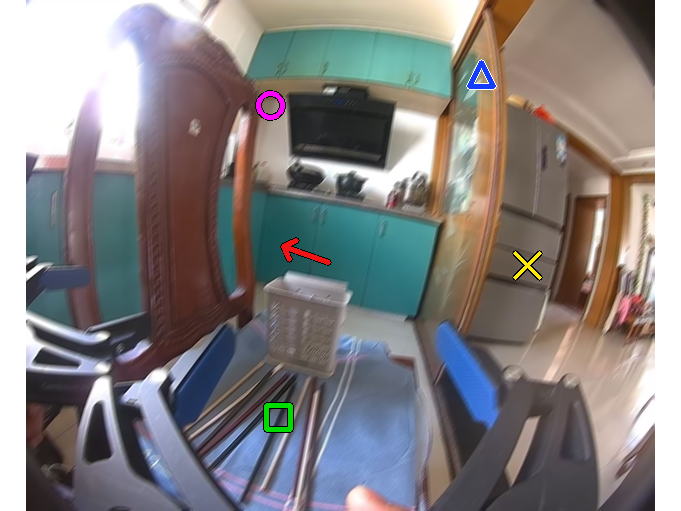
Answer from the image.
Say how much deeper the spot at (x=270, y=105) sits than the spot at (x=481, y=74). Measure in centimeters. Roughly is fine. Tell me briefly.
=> 116 centimeters behind.
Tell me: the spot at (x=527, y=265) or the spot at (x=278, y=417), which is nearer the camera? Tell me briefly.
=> Closer: the spot at (x=278, y=417)
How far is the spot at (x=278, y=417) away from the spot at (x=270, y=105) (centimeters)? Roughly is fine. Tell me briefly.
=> About 258 centimeters.
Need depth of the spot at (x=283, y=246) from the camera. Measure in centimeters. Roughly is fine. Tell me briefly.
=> About 177 centimeters.
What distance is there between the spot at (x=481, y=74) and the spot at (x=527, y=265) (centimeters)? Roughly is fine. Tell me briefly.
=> Best guess: 131 centimeters.
